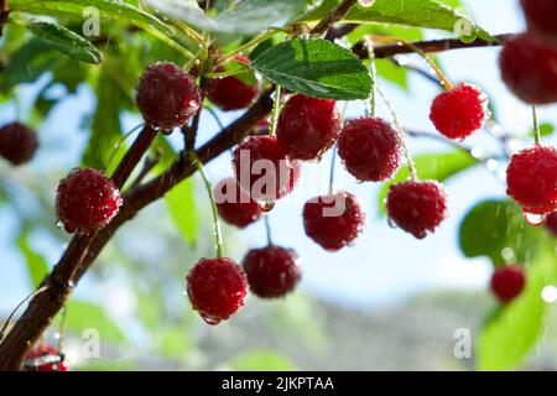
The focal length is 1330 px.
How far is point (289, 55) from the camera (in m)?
0.34
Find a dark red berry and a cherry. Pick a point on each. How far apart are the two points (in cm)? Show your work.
Dark red berry: at (87, 201), depth ≈ 36.0 cm
Cherry: at (167, 95), depth ≈ 34.6 cm
Gap in the image plane ≈ 3.6 cm
Depth gap = 36.0 - 34.6 = 1.4 cm
Distance = √(gap in the image plane² + depth gap²) = √(3.6² + 1.4²) = 3.9 cm
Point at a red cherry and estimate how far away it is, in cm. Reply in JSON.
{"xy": [265, 168], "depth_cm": 35.9}
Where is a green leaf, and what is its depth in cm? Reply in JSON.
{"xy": [316, 69], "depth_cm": 33.9}
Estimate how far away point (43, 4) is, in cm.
40.1
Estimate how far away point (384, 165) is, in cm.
36.4
